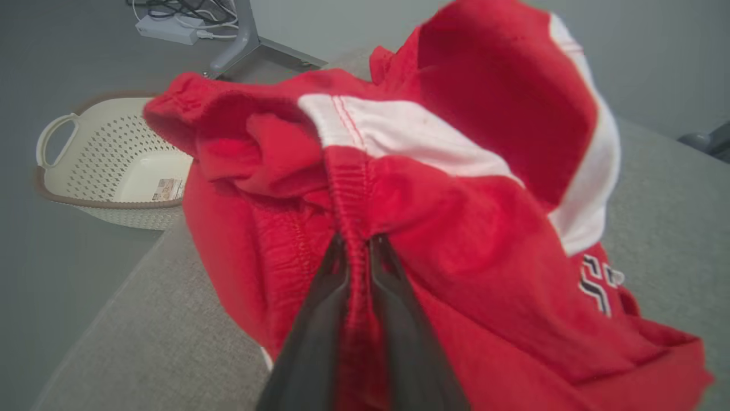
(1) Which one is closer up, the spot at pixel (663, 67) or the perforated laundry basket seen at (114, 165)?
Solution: The spot at pixel (663, 67).
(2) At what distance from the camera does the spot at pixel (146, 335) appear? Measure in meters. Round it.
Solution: 0.13 m.
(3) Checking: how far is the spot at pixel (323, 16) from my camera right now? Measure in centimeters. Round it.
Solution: 56 cm.
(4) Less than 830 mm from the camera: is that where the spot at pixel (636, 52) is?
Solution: Yes.
